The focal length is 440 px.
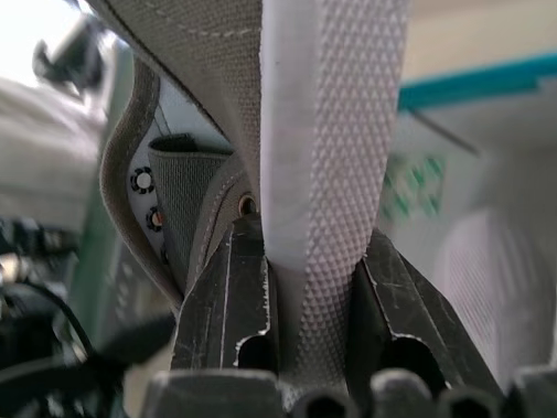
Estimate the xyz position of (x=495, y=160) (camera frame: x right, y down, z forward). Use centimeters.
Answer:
(10.7, -2.4, 21.7)

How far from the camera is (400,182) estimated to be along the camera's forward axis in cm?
25.8

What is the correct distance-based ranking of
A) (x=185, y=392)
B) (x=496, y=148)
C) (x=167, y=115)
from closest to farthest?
(x=185, y=392)
(x=167, y=115)
(x=496, y=148)

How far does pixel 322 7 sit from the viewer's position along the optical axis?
0.061m

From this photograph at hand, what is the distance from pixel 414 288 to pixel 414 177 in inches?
7.81

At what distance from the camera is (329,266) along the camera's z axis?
0.218 ft

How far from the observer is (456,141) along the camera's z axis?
22.0cm

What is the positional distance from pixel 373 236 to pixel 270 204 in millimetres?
21

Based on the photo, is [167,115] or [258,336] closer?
[258,336]

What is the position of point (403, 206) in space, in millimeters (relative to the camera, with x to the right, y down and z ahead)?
(73, -1, 255)

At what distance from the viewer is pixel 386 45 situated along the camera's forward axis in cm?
6.2

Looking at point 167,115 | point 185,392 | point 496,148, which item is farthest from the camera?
point 496,148

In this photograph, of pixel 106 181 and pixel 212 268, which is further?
pixel 106 181

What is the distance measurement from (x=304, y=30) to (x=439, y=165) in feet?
0.653

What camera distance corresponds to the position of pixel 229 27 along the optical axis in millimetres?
73

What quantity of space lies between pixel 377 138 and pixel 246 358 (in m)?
0.036

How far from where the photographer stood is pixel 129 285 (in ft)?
1.432

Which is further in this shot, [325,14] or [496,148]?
[496,148]

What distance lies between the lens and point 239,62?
0.248 ft

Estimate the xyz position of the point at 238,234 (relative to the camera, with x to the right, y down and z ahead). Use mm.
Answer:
(-7, 4, 75)

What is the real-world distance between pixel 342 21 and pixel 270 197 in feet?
0.088

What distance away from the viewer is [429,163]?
0.246 m
